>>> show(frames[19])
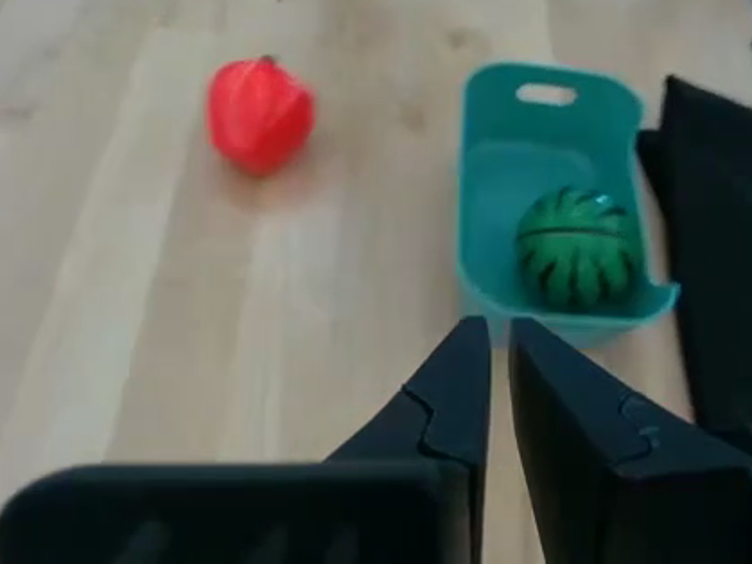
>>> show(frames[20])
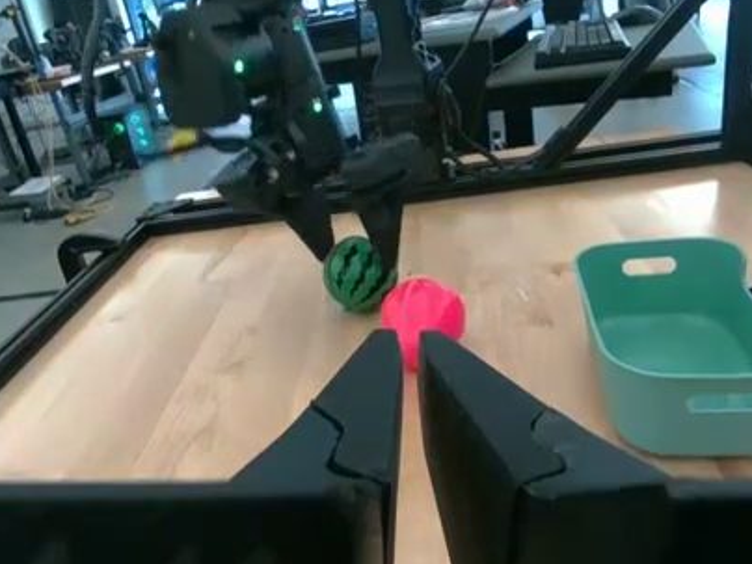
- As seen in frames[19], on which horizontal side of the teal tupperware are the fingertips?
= left
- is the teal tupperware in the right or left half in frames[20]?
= right
